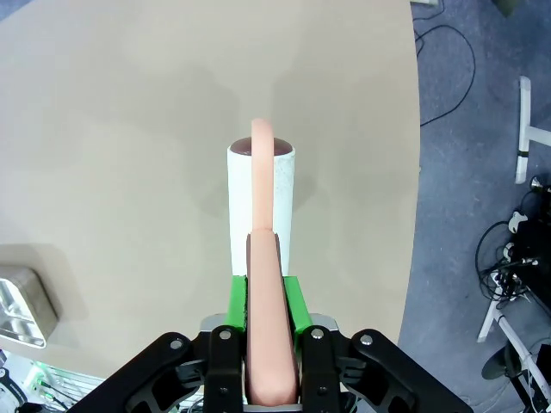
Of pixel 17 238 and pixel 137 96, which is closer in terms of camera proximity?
pixel 137 96

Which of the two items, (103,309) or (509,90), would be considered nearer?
(103,309)

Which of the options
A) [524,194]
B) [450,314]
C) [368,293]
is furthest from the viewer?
[450,314]

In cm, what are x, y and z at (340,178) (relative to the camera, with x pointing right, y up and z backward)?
(6.3, 3.3, -30.1)

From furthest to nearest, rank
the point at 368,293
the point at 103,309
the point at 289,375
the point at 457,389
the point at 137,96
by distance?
the point at 457,389
the point at 103,309
the point at 368,293
the point at 137,96
the point at 289,375

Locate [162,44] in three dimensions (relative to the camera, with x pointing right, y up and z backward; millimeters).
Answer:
(-111, 164, -259)

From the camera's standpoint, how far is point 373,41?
25.1cm

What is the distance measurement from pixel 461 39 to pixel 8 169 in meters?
1.39

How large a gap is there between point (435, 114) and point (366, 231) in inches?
37.89

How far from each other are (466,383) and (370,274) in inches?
78.91

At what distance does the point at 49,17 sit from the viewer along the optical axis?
0.24 meters

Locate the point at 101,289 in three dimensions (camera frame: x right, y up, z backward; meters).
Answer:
(-0.237, -0.105, -0.369)

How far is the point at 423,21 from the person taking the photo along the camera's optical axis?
915mm

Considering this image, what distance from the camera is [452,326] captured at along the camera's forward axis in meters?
1.39

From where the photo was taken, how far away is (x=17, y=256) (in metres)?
0.36

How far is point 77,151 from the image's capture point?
302 millimetres

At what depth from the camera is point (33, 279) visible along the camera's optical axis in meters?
0.35

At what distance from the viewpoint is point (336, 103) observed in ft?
0.90

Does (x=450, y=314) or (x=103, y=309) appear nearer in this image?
(x=103, y=309)

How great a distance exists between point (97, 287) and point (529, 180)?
160.7 centimetres

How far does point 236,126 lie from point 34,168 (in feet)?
0.89

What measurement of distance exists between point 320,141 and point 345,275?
6.00 inches

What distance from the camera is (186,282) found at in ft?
1.16
